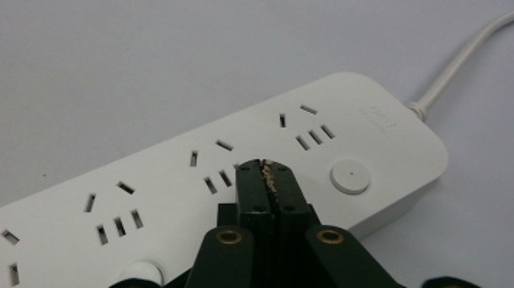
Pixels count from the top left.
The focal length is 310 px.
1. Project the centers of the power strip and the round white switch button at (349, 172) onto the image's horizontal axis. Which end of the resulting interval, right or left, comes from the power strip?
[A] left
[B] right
[A] left
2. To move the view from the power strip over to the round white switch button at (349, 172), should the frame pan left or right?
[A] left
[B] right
[B] right
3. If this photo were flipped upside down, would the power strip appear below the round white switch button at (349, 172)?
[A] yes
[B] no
[B] no
